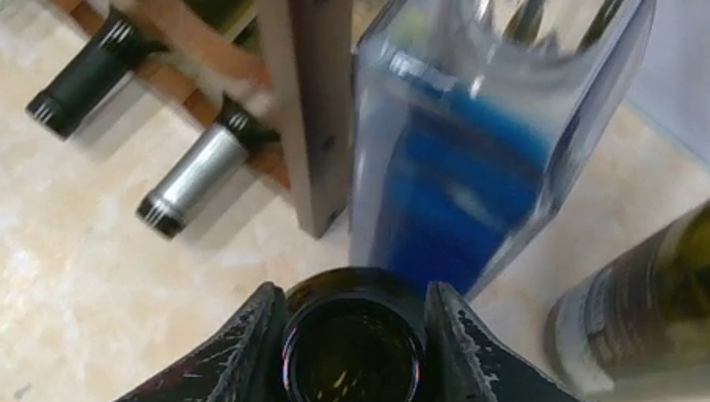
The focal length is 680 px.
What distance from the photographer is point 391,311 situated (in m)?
0.12

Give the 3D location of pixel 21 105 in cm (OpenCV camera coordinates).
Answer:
(-21.5, -6.1, 44.5)

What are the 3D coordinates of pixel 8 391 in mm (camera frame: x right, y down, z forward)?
(-196, 108, 388)

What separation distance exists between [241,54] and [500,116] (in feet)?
0.62

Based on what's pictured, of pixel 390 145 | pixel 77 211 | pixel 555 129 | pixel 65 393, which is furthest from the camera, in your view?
pixel 77 211

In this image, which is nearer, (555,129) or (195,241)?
(555,129)

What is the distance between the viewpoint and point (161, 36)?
0.32 m

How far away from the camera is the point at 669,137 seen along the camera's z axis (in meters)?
0.45

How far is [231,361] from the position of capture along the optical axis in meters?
0.09

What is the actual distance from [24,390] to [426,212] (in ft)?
1.00

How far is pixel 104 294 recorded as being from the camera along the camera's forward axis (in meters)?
0.41

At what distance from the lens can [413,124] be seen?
0.16m

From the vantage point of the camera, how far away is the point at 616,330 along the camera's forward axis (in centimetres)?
28.8

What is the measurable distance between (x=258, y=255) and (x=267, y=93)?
148 millimetres

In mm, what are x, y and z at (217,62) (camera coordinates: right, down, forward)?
(-62, -63, 310)

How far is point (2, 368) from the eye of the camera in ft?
1.29

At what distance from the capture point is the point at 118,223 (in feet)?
1.38

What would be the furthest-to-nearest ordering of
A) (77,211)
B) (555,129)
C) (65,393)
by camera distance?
(77,211), (65,393), (555,129)

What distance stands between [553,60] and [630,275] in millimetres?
169

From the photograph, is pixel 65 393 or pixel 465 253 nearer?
pixel 465 253

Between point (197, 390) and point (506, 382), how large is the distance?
0.04 m

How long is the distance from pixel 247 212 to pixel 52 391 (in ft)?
0.49

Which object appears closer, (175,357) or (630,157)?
(175,357)
